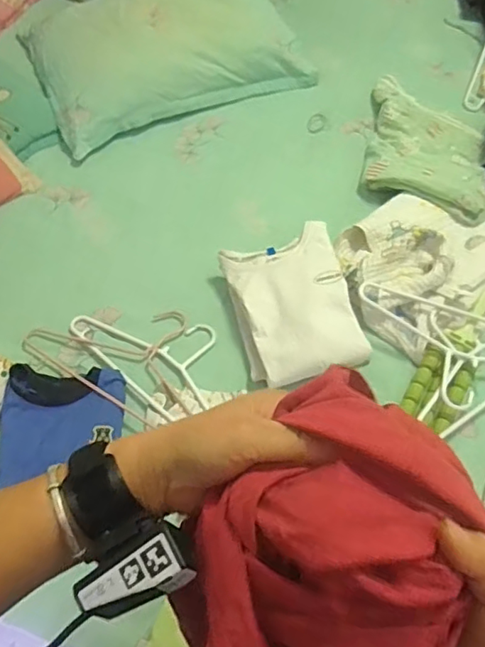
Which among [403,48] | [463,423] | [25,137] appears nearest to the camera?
[463,423]

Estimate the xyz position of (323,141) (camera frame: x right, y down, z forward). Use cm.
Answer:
(17.8, -40.0, 126.1)

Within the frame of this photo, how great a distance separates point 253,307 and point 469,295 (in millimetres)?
387

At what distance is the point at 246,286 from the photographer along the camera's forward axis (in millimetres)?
985

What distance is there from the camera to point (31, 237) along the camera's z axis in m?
1.084

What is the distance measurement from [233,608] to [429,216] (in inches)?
37.16

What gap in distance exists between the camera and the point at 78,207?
1133 mm

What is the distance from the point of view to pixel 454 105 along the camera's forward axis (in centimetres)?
129.7

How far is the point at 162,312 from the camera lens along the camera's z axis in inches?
40.31

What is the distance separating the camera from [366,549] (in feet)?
0.895

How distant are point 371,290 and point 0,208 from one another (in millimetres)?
720

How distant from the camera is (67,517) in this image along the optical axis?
327 millimetres

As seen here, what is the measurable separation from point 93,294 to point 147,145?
37.3cm

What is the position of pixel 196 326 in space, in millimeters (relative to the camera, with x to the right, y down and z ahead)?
(-82, 5, 1011)

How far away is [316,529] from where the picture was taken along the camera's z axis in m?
0.282

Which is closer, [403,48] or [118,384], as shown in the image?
[118,384]

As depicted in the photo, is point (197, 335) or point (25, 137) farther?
point (25, 137)

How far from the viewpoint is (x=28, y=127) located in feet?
3.926

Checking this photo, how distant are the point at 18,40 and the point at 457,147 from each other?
1029mm

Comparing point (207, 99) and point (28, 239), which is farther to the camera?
point (207, 99)

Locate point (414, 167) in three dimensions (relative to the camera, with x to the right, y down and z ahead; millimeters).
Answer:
(335, -303, 1125)

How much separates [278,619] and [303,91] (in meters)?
1.221

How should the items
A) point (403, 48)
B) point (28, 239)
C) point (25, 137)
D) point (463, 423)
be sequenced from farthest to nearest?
point (403, 48)
point (25, 137)
point (28, 239)
point (463, 423)
